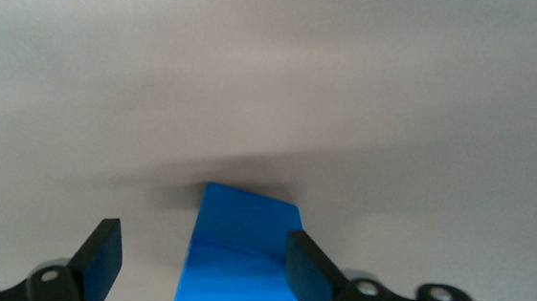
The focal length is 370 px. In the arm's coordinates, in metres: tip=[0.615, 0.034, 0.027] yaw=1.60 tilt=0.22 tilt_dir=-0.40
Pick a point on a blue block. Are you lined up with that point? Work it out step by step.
Blue block: pixel (234, 287)
Where the gripper would land: (208, 236)
Offset right in the picture ≈ 0.013 m
Offset up in the picture ≈ -0.007 m
Picture right, in the arm's axes = (cos(yaw), sin(yaw)) = (cos(1.60), sin(1.60)) = (-0.029, 1.000)
Picture up, in the arm's axes = (-sin(yaw), cos(yaw)) = (-1.000, -0.029)
Move = offset right · picture right + offset up · picture up = 0.013 · (-0.029, 1.000) + (-0.007) · (-1.000, -0.029) = (0.007, 0.013) m
Target = tip + move = (0.615, 0.034) + (0.007, 0.013) = (0.622, 0.047) m
Distance to move = √(0.007² + 0.013²) = 0.015 m
Lined up (within 0.02 m)? 0.015 < 0.02, so yes
